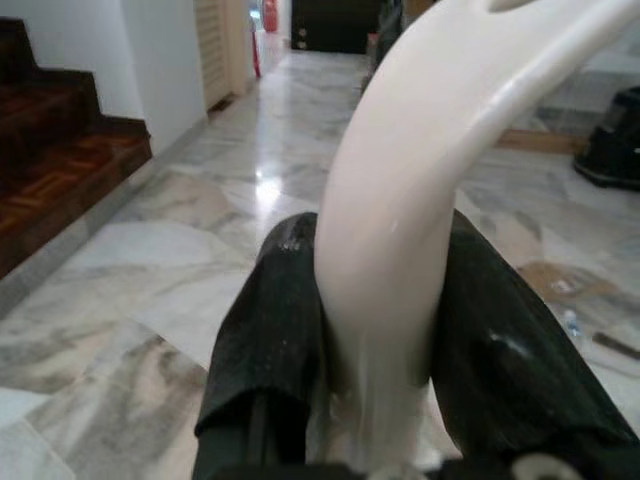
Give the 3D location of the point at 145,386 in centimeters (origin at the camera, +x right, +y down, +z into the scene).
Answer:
(-39.4, 34.7, 91.3)

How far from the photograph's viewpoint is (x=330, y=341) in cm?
6.4

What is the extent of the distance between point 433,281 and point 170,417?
37.34 inches

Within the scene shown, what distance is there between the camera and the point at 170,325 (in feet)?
3.48

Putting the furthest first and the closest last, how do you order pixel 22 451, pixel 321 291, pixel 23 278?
1. pixel 23 278
2. pixel 22 451
3. pixel 321 291

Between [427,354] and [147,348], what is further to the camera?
[147,348]

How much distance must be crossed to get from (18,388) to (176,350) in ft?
1.10

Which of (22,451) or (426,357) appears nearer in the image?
(426,357)

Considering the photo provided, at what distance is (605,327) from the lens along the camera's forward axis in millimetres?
1125

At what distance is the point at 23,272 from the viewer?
1.09 m

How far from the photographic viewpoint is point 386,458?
0.268ft

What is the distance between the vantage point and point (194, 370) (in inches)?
37.43

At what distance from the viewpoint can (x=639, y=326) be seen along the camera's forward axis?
1.14 meters

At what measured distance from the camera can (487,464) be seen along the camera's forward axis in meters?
0.07

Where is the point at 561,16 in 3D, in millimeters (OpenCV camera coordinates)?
(41, -36, 68)

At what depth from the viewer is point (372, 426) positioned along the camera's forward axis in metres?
0.08

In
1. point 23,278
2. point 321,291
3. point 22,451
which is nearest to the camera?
point 321,291

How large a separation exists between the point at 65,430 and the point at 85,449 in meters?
0.07

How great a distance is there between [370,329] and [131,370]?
40.78 inches

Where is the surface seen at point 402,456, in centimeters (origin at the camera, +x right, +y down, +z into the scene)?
(1.7, 4.7, 8.4)

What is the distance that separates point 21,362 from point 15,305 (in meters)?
0.21

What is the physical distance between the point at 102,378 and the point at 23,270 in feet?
1.37

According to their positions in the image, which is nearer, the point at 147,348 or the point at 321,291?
the point at 321,291
